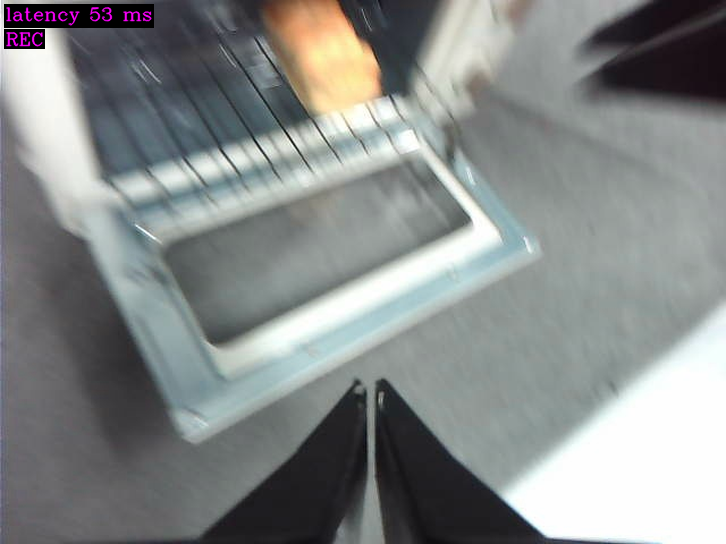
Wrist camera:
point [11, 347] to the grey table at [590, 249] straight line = 455mm
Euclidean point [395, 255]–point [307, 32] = 176mm
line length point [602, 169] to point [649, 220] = 69mm
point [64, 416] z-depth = 305mm
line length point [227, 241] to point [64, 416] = 154mm
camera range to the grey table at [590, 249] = 475mm
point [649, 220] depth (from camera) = 513mm
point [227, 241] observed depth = 388mm
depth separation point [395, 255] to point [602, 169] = 114mm
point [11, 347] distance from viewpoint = 316mm
